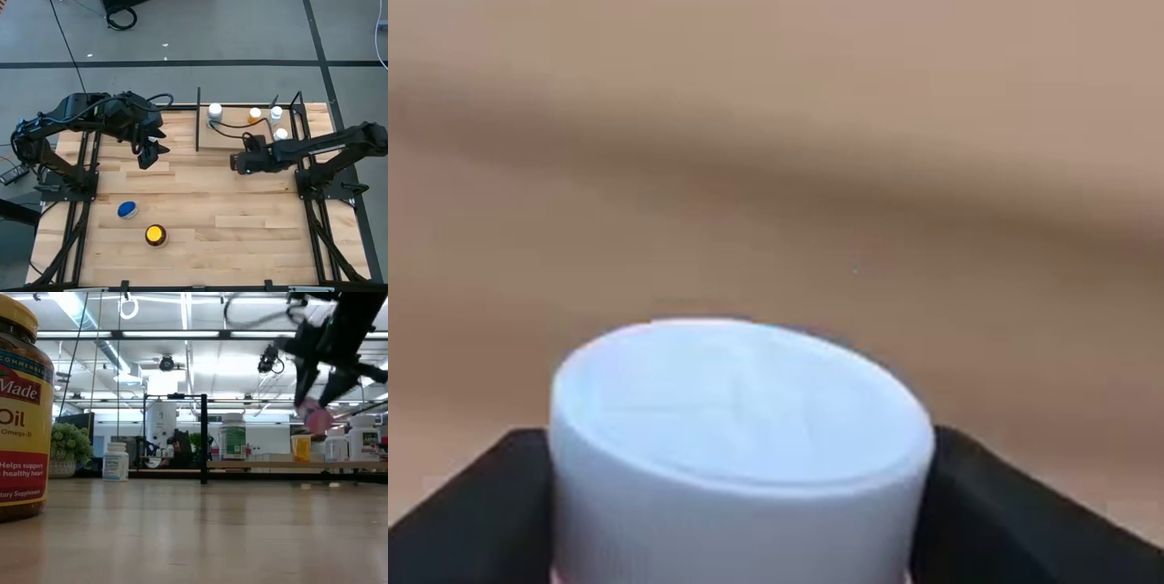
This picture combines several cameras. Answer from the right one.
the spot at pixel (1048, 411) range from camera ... 24 cm
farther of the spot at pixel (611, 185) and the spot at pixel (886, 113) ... The spot at pixel (611, 185)
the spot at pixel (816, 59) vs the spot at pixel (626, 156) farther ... The spot at pixel (626, 156)
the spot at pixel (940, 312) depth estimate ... 25 cm
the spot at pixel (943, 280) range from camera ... 25 cm
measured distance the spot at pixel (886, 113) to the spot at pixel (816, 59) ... 2 cm
